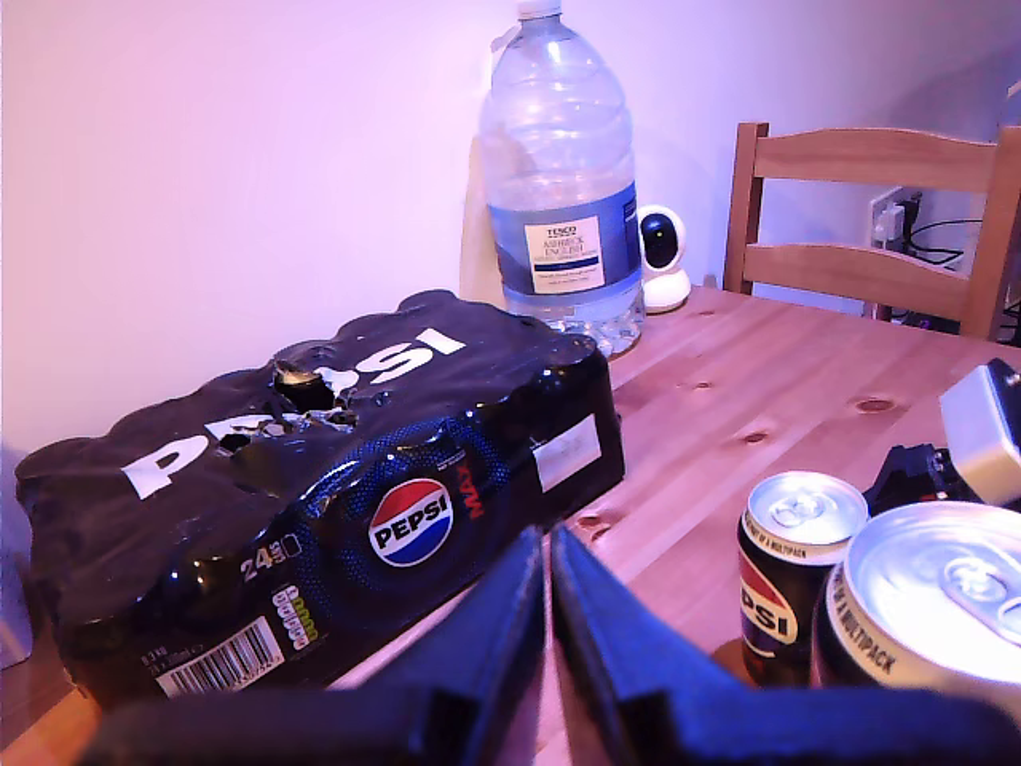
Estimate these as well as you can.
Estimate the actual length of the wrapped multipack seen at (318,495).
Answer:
14.6 inches
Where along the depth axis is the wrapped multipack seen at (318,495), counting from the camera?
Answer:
16.8 inches
